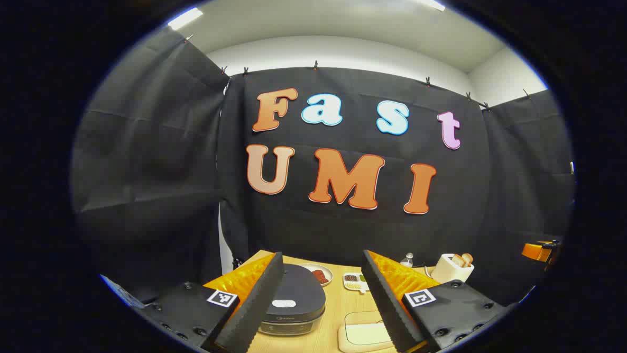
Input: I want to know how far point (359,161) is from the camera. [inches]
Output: 33.7 in
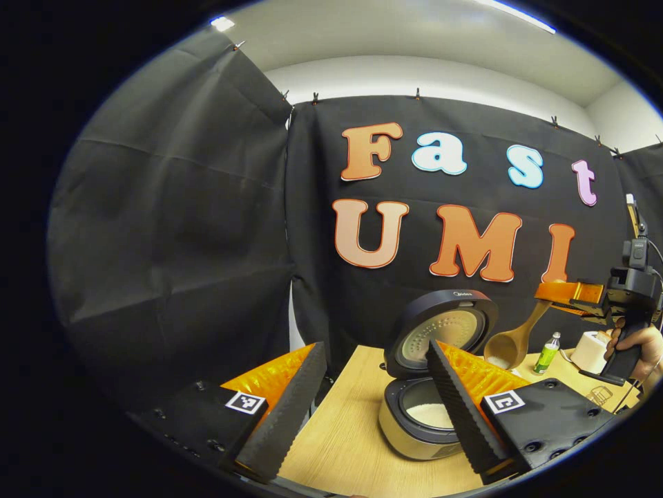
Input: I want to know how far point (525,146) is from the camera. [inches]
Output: 23.8 in
